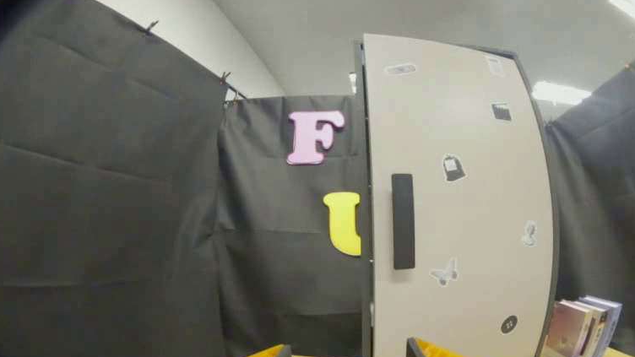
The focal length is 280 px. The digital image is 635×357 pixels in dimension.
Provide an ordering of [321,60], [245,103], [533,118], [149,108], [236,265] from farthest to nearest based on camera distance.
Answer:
[321,60]
[245,103]
[236,265]
[149,108]
[533,118]

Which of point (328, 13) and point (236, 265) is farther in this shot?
point (328, 13)

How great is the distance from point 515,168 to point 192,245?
1.12 metres

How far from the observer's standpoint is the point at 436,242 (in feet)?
1.13

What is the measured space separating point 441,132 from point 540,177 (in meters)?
0.22

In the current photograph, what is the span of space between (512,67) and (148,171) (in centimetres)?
117.3

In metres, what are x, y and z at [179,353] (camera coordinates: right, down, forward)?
(-0.558, 0.735, 0.730)

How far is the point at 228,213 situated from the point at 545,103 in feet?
11.48

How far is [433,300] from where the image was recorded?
1.066 ft

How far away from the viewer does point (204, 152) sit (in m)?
1.21

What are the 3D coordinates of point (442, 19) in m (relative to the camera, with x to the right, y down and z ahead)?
(1.062, -1.662, 1.840)

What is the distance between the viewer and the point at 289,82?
3253 mm

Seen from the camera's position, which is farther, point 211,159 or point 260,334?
point 211,159

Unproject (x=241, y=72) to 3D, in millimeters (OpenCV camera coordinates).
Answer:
(-719, -1130, 2273)

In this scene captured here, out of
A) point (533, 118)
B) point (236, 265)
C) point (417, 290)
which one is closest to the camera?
point (417, 290)

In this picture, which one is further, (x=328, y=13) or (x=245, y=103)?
(x=328, y=13)

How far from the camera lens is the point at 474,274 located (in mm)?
328

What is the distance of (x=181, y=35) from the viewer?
56.65 inches

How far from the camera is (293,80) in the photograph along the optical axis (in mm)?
3211

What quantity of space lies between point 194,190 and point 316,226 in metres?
0.57

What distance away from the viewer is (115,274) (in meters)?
0.64

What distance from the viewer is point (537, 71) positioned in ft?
6.37

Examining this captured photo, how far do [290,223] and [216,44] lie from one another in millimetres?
1813
